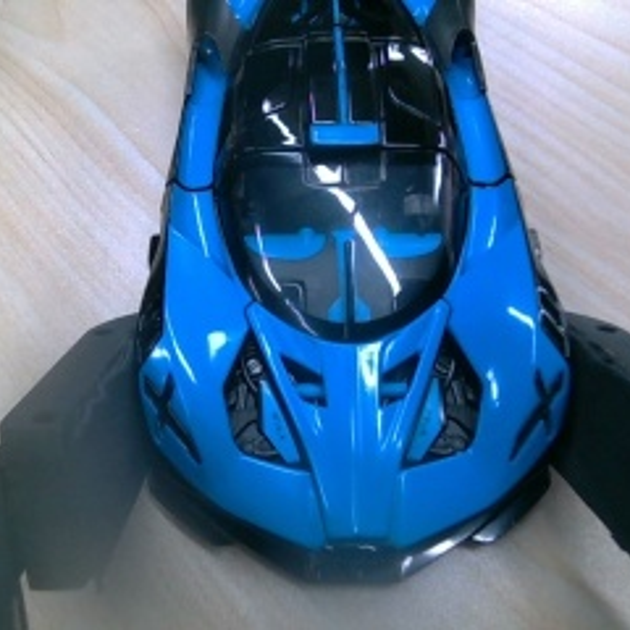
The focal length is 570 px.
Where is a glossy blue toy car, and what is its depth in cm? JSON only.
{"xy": [355, 379], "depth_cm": 7.2}
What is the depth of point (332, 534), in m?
0.068
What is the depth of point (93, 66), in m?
0.158
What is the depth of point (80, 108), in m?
0.150
